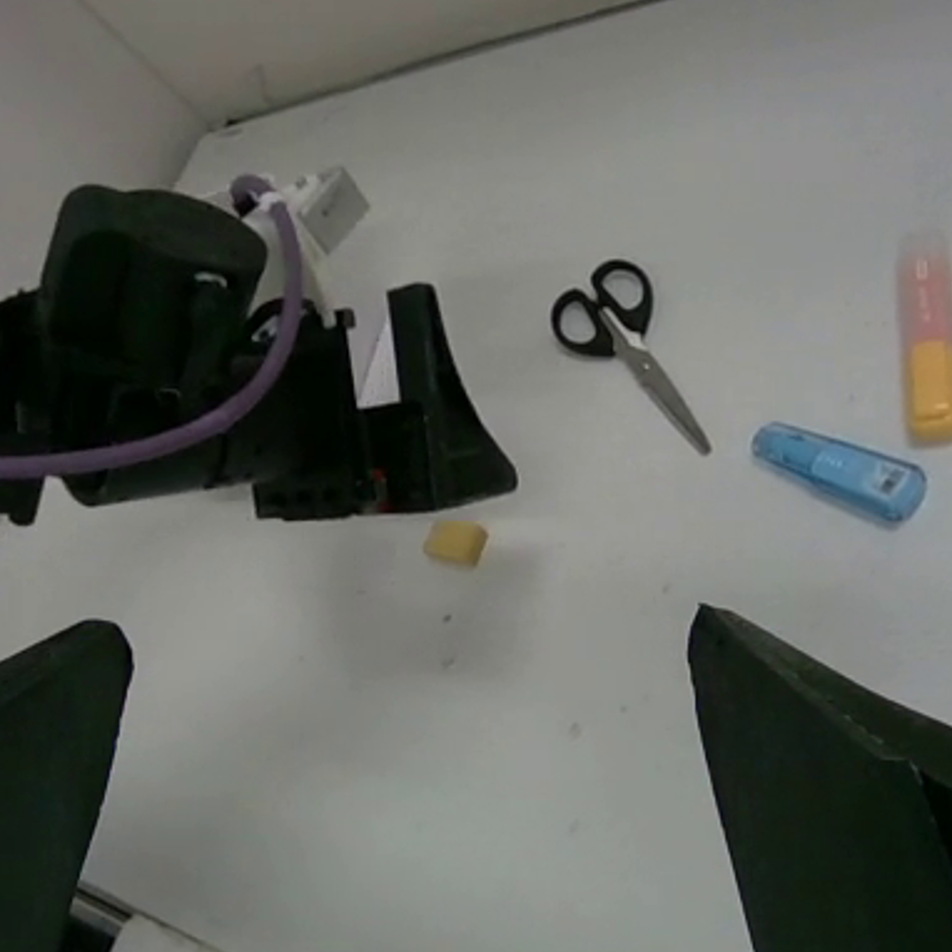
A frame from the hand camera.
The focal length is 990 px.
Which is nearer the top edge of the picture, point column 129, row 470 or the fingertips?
point column 129, row 470
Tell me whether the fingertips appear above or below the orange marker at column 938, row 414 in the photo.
below
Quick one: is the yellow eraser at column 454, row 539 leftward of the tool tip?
nope
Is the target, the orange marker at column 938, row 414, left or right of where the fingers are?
right
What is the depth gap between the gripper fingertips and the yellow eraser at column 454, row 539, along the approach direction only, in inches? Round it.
11 inches
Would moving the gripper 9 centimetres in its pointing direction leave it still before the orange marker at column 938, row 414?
yep
